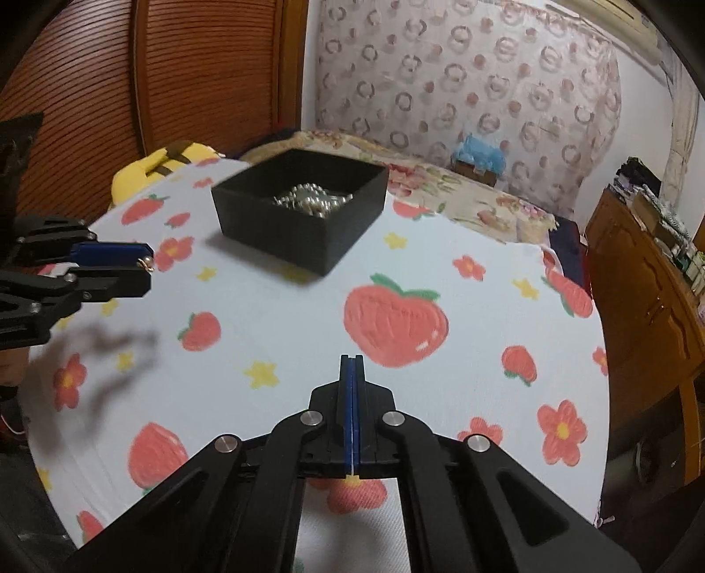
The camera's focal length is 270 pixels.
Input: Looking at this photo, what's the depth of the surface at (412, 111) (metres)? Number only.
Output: 1.62
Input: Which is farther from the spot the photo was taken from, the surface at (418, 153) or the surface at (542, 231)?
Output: surface at (418, 153)
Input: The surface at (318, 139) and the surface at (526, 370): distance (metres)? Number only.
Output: 1.38
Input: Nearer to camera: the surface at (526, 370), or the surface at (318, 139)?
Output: surface at (526, 370)
